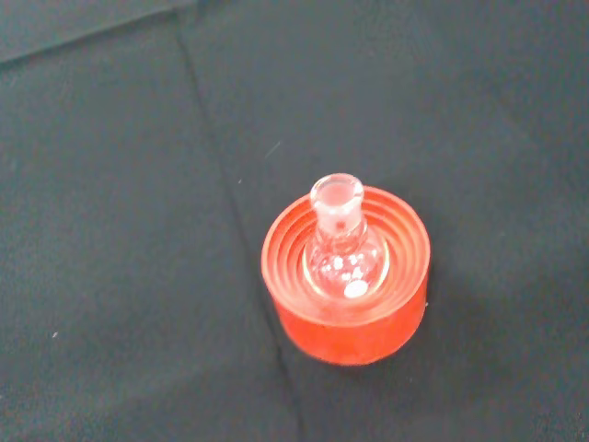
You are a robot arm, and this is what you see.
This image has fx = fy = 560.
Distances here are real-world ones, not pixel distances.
The point at (415, 249) and the point at (375, 197) are 4.2 centimetres apart.
The point at (407, 125) and the point at (358, 254) are 16.4 centimetres apart.
The distance between the lens and the point at (375, 197) is 33.6 centimetres.
Relative to the camera, the point at (415, 249) sits at a depth of 31.5 centimetres.
